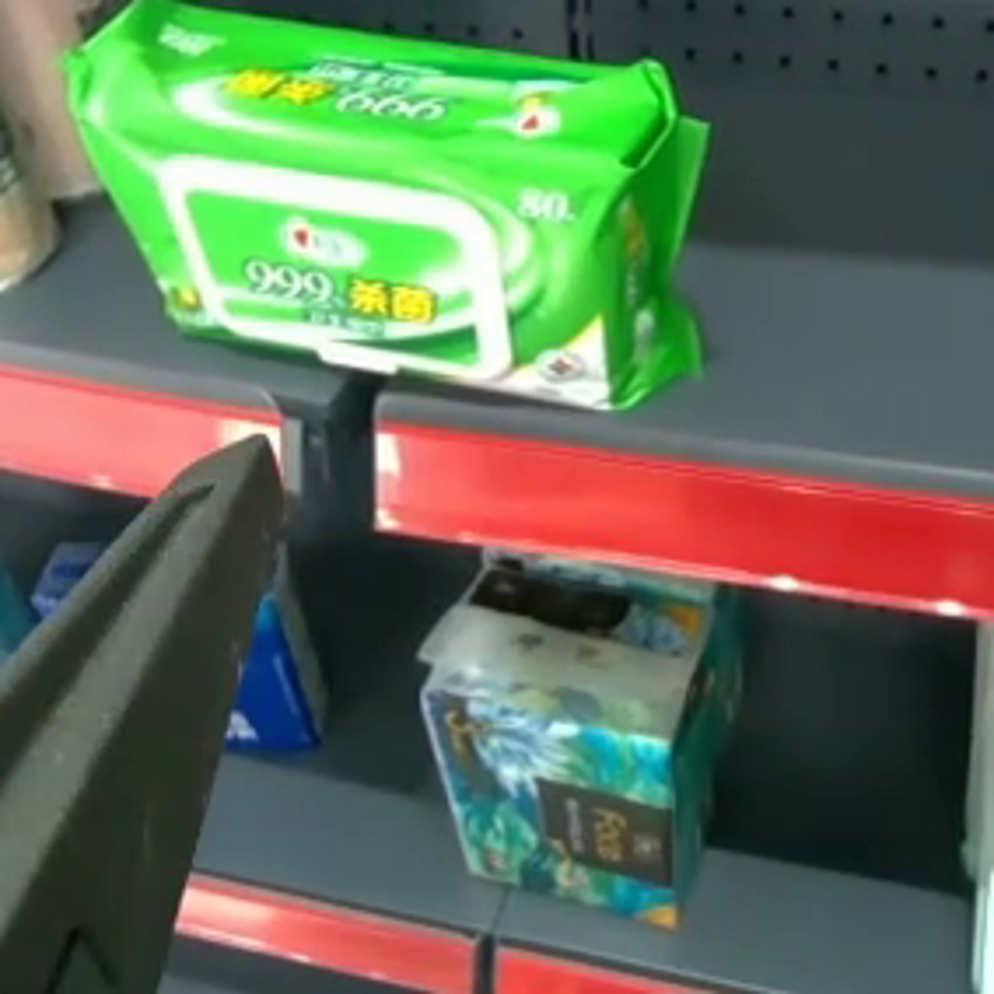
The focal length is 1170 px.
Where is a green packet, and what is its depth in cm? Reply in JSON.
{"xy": [407, 201], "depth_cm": 34.4}
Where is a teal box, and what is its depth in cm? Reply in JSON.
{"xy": [579, 705], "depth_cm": 56.4}
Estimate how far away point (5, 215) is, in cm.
45.4
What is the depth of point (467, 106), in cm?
35.0
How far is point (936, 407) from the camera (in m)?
0.40
